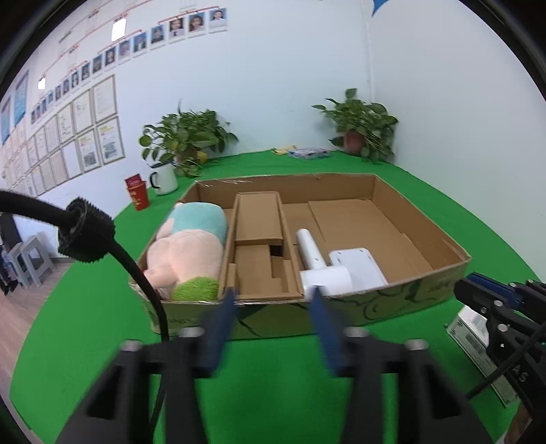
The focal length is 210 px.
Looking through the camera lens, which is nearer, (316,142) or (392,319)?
(392,319)

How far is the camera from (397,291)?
6.80 inches

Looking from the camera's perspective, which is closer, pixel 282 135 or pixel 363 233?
pixel 363 233

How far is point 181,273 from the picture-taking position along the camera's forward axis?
18.2cm

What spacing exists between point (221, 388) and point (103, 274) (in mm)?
325

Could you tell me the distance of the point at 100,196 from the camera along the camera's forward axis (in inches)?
43.46

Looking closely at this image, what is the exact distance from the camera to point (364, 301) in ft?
0.571

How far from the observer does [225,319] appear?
0.293 ft

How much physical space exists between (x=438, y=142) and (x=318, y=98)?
0.672 metres

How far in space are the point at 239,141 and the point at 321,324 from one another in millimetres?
1127

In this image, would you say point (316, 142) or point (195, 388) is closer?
point (195, 388)

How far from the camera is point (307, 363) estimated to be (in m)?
0.177

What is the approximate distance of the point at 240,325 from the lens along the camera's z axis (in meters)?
0.183

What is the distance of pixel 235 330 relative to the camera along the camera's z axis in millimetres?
189

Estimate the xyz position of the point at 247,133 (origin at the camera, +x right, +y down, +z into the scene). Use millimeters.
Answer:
(-136, -554, 1024)

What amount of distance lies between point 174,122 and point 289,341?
105.4cm

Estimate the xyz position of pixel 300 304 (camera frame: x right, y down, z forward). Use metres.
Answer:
(0.023, 0.057, 0.168)
